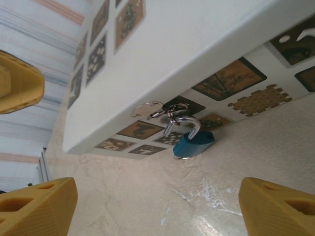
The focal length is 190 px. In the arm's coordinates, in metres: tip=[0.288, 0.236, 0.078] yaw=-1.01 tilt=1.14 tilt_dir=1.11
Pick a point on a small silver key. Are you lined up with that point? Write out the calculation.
Small silver key: at (146, 109)
Going straight down, the gripper lands at: (230, 192)
Offset right in the picture ~ -0.001 m
Offset up in the picture ~ 0.040 m
Picture right, in the arm's axes = (cos(yaw), sin(yaw)) = (cos(-1.01), sin(-1.01)) = (0.532, -0.847)
Picture up, in the arm's axes = (-sin(yaw), cos(yaw)) = (0.847, 0.532)
Move = offset right * picture right + offset up * picture up = -0.001 * (0.532, -0.847) + 0.040 * (0.847, 0.532) = (0.033, 0.022) m
Goal = tip + move = (0.288, 0.236) + (0.033, 0.022) = (0.321, 0.258) m
Length of the move = sqrt(0.033**2 + 0.022**2) = 0.040 m
Lined up (within 0.02 m)? 0.040 >= 0.02, so no
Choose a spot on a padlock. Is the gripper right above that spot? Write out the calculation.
Padlock: at (194, 142)
Going straight down, the gripper lands at: (230, 192)
Offset right in the picture ~ -0.008 m
Offset up in the picture ~ 0.032 m
Picture right, in the arm's axes = (cos(yaw), sin(yaw)) = (cos(-1.01), sin(-1.01)) = (0.532, -0.847)
Picture up, in the arm's axes = (-sin(yaw), cos(yaw)) = (0.847, 0.532)
Move = offset right * picture right + offset up * picture up = -0.008 * (0.532, -0.847) + 0.032 * (0.847, 0.532) = (0.023, 0.024) m
Goal = tip + move = (0.288, 0.236) + (0.023, 0.024) = (0.311, 0.260) m
Length of the move = sqrt(0.023**2 + 0.024**2) = 0.033 m
Lined up (within 0.02 m)? 0.033 >= 0.02, so no
